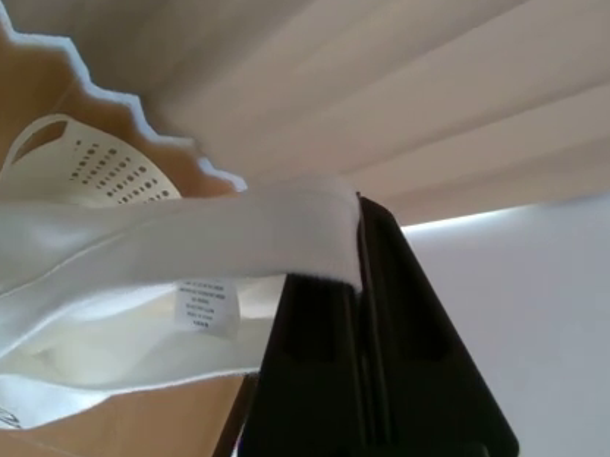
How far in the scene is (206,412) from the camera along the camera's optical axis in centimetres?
133.2

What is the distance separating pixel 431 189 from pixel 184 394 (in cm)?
85.9

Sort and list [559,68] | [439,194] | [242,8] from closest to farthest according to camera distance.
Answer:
[559,68], [242,8], [439,194]

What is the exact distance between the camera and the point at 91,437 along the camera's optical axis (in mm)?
1140

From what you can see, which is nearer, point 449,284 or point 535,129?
point 535,129

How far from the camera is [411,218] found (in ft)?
4.309

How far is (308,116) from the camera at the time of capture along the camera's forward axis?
3.653ft

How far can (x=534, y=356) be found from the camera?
86.5 cm

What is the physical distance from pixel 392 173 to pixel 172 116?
63.6cm

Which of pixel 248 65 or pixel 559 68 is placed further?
pixel 248 65

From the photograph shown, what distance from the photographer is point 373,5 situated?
0.796 meters

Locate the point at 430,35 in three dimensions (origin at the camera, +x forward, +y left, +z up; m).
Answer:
(0.803, -0.212, 0.325)

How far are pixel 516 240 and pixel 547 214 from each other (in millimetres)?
84

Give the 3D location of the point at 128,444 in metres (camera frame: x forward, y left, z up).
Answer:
(1.189, 0.442, -0.542)

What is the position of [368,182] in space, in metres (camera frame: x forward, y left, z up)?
(1.245, -0.167, 0.120)

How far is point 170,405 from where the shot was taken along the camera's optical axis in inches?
50.06

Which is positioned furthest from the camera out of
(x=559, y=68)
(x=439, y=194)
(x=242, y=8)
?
(x=439, y=194)

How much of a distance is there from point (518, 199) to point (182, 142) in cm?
92.2

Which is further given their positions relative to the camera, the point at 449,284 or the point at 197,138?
the point at 197,138

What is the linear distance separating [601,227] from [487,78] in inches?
14.79

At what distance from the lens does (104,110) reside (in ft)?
4.167

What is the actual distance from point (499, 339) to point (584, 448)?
0.247 meters

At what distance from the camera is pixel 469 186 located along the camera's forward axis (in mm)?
1100
